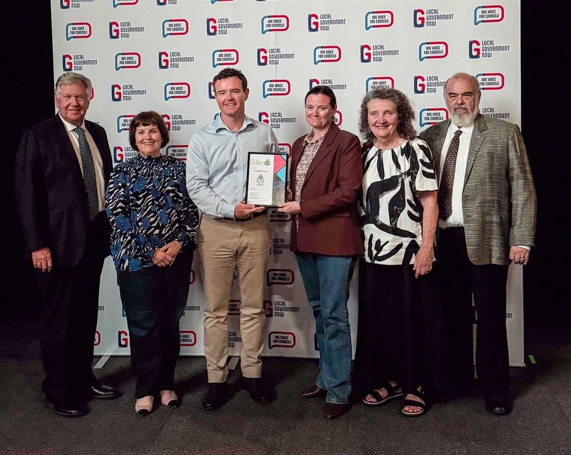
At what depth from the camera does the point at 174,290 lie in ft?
8.80

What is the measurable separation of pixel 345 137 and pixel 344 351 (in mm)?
1078

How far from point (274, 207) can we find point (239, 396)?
3.56 feet

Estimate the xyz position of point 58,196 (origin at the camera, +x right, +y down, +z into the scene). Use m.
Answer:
(-1.15, -0.16, 2.65)

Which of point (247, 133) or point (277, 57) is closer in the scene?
point (247, 133)

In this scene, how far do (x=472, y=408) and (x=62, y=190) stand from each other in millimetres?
2371

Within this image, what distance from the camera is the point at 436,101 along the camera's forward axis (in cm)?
328

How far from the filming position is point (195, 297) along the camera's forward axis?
11.8 ft

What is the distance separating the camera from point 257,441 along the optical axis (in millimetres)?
2410

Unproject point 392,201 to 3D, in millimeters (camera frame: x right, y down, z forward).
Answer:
(519, -125, 2533)

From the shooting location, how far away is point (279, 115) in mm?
3379

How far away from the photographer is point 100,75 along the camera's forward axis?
3.48 metres

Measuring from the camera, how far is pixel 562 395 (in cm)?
284

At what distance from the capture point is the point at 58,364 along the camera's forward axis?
2.72 m

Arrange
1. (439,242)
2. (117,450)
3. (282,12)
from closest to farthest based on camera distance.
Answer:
(117,450)
(439,242)
(282,12)

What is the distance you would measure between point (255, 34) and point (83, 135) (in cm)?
128

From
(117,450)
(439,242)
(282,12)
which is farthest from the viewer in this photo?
(282,12)

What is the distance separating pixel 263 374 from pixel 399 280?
1129 millimetres

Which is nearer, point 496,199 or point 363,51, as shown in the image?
point 496,199

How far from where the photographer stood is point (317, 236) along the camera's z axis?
8.54ft

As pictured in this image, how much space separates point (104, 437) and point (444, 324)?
5.64ft

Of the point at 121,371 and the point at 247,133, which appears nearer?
the point at 247,133

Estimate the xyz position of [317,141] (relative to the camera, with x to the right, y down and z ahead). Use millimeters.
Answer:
(164, -437, 2670)
